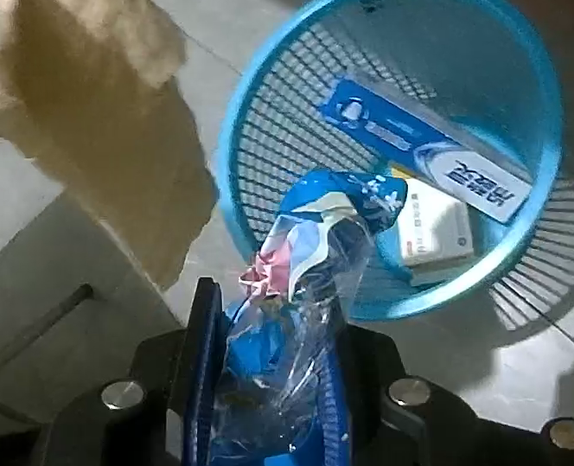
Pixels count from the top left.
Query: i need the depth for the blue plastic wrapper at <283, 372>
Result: 9.5 centimetres
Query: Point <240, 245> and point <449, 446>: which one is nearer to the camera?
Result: Point <449, 446>
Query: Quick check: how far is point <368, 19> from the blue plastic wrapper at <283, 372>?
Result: 36.1 centimetres
